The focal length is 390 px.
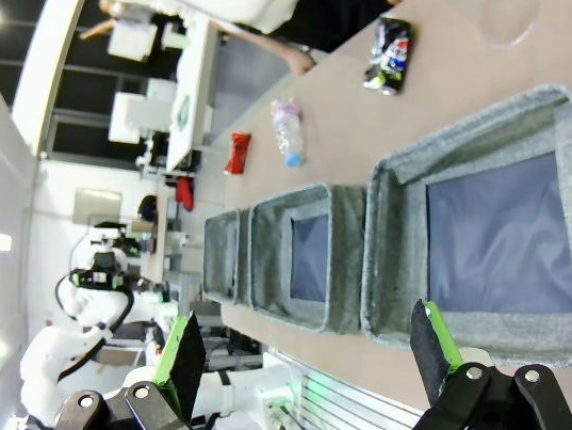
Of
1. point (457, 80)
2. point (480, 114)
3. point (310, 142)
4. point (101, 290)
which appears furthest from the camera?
point (101, 290)

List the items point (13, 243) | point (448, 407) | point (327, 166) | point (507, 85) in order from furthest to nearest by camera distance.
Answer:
point (13, 243) → point (327, 166) → point (507, 85) → point (448, 407)

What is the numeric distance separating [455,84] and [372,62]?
14.2cm

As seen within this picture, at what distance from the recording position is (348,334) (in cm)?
59.9

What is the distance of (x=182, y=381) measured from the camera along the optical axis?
4.84 inches

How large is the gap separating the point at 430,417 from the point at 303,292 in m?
0.653

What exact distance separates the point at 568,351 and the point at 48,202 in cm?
624.5

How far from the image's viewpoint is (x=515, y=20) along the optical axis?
1.174ft

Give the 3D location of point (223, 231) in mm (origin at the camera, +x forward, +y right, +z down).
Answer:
(1114, -181, 46)

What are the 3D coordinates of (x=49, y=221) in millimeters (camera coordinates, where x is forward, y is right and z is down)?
(5138, -3571, 94)

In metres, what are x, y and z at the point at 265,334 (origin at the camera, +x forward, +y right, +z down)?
(0.873, -0.048, 0.276)

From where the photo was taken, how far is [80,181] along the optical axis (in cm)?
543.5

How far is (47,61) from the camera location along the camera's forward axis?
499.4 cm

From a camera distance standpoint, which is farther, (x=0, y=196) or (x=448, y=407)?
(x=0, y=196)

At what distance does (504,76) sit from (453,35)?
4.33 inches

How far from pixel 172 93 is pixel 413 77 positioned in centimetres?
513.8

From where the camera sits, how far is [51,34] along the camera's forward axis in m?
4.948

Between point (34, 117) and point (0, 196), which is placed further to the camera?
point (34, 117)

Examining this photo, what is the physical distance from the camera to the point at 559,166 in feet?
0.845

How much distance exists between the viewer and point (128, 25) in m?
4.421

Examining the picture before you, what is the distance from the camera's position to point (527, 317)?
323mm

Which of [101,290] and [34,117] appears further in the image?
[34,117]

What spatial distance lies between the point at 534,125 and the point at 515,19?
156mm
